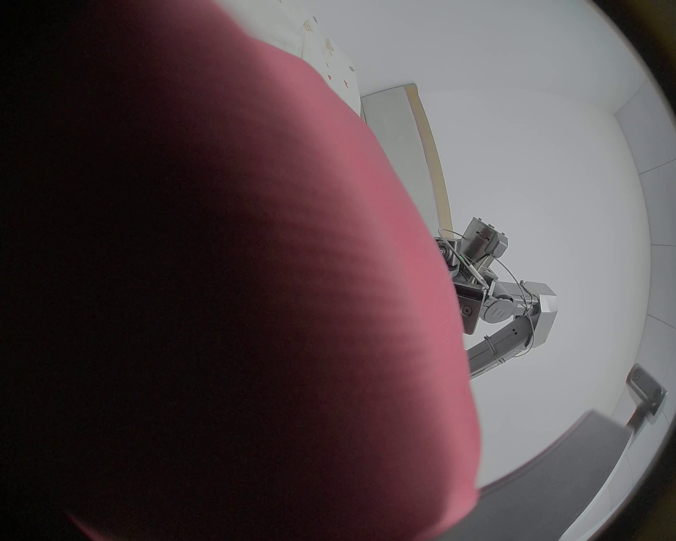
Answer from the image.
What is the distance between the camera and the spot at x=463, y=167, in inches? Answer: 35.1
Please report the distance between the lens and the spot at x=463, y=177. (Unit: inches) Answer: 35.4
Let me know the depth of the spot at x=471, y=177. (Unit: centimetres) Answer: 88.2
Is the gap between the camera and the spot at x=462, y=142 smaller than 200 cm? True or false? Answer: true
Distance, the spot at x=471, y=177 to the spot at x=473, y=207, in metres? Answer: 0.195
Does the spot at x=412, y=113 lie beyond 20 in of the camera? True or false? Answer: true
